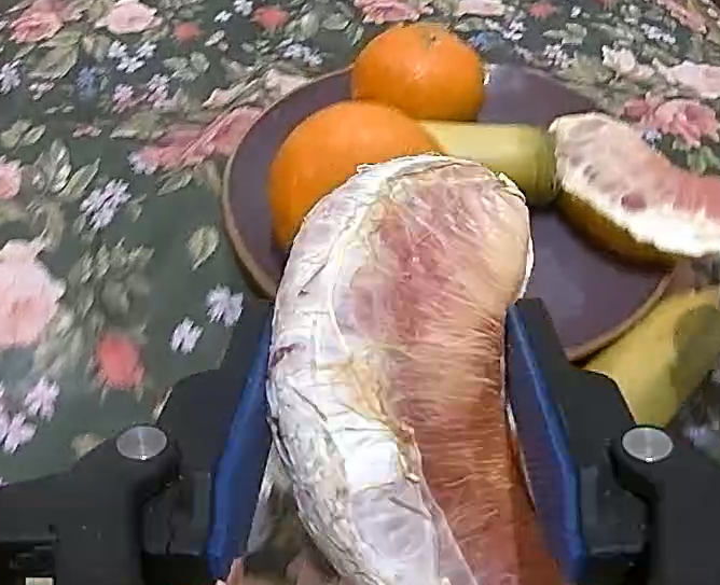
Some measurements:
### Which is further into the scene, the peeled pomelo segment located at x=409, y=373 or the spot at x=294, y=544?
The spot at x=294, y=544.

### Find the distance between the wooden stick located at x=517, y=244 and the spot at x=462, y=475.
I can't answer that: there isn't a wooden stick in the photo.

